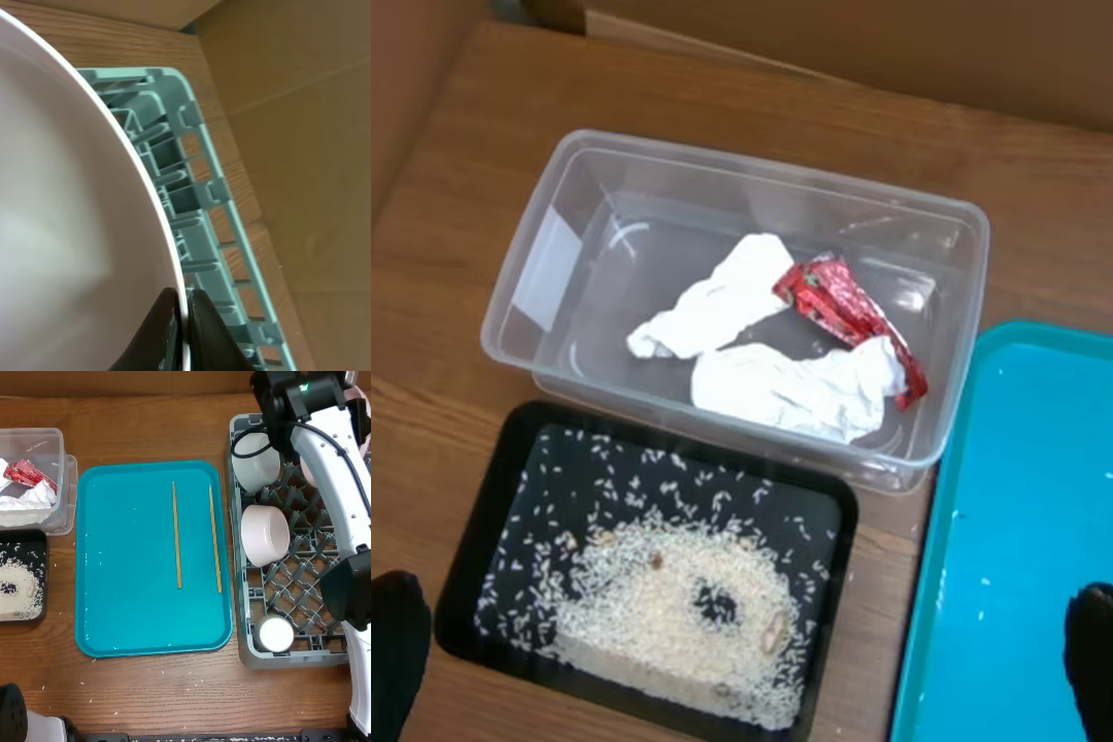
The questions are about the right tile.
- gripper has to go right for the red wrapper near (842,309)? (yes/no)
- yes
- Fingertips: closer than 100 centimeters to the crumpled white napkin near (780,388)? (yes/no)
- yes
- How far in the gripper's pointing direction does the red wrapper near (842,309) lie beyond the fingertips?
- 41.0 centimeters
